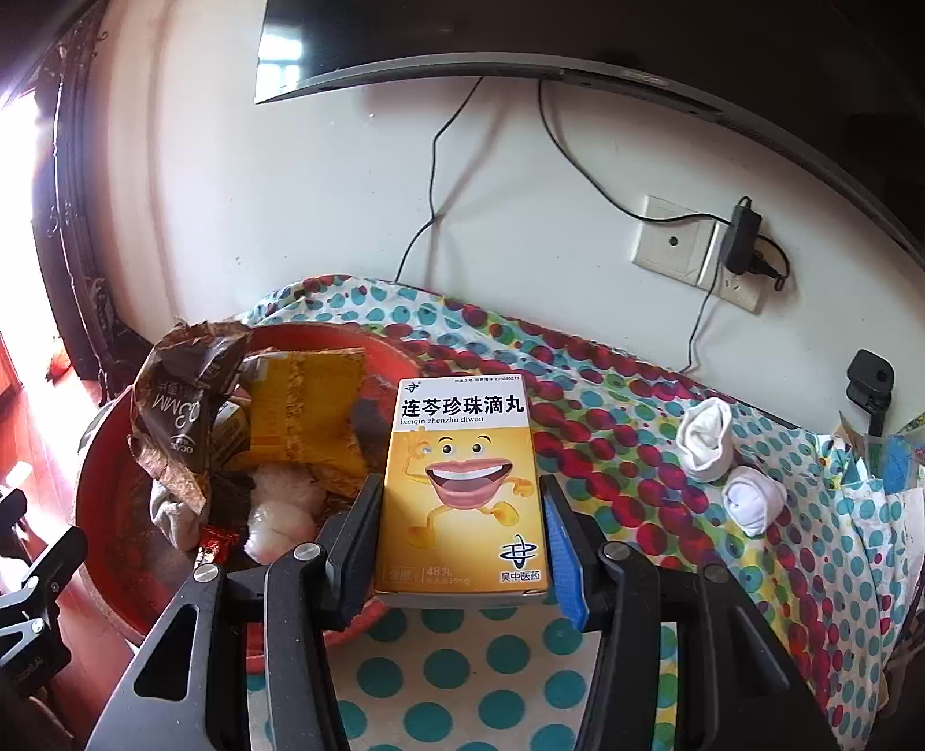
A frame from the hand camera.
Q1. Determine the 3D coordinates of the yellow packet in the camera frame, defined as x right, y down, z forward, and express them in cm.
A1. (-10.3, 0.4, 22.2)

